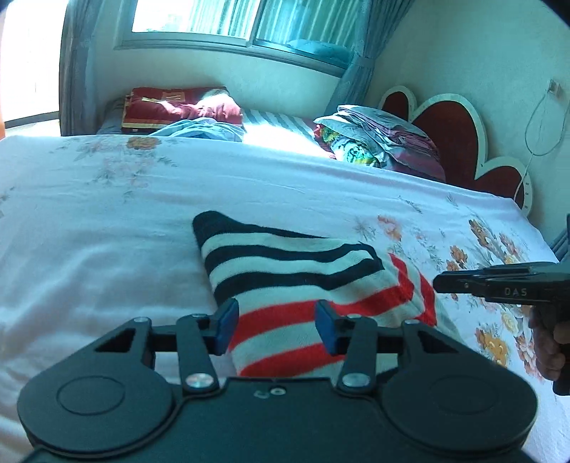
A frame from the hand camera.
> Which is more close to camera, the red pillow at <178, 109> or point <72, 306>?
point <72, 306>
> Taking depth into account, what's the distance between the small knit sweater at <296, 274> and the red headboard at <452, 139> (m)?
1.672 m
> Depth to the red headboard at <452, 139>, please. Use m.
1.317 m
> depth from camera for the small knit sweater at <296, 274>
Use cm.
23.1 cm
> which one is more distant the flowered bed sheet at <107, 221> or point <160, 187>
point <160, 187>
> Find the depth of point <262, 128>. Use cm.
140.7 cm
